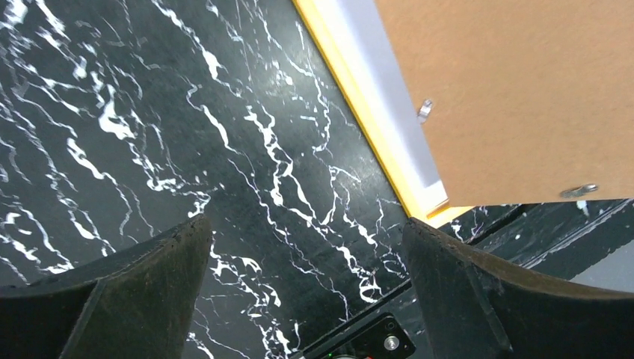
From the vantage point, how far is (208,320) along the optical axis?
40.1 centimetres

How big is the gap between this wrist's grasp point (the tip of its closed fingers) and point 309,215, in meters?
0.236

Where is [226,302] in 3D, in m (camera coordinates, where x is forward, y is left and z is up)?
(0.398, 0.105, -0.148)

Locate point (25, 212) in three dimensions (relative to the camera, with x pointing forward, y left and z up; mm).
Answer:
(360, 323, -34)

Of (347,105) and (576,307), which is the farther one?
(347,105)

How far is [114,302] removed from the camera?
76 mm

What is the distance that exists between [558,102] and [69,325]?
0.939ft

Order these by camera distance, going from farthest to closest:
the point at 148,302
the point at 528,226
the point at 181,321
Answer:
1. the point at 528,226
2. the point at 181,321
3. the point at 148,302

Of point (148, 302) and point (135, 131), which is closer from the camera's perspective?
point (148, 302)

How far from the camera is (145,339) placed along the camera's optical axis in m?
0.091

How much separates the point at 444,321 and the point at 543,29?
0.206 meters

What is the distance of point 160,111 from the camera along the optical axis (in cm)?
34.9

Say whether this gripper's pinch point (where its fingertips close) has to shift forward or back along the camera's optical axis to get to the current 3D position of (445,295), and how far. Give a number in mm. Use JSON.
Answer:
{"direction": "back", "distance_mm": 47}

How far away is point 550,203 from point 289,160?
333 mm

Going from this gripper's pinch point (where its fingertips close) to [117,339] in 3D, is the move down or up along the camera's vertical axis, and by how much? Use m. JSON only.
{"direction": "down", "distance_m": 0.020}

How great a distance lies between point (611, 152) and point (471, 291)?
22.4 cm

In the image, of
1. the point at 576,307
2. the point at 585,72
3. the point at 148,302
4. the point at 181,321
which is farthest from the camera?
the point at 585,72

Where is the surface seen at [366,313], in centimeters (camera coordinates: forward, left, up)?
(41.6, -7.2, -16.9)

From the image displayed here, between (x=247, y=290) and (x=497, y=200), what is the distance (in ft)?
0.964

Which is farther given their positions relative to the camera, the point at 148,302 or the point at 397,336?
the point at 397,336

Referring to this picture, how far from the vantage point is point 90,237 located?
0.371 m

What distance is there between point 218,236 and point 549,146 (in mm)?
334

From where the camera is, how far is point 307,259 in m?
0.395

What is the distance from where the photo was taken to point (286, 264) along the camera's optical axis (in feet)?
1.292

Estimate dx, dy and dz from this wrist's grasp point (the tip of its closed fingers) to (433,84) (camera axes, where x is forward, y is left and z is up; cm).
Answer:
(11.4, -10.2, 9.8)

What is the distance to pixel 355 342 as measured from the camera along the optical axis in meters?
0.425

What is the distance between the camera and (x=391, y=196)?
1.266 feet
